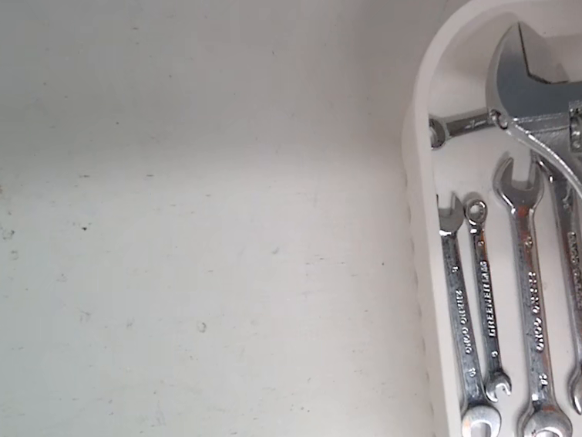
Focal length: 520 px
The surface at (200, 64) is it farther from camera than the surface at (510, 78)? -> yes
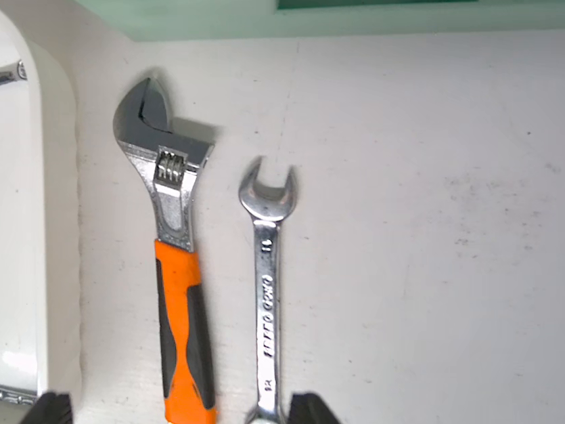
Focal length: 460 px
The surface at (536, 22) is it farther from camera than the surface at (333, 363)? -> no
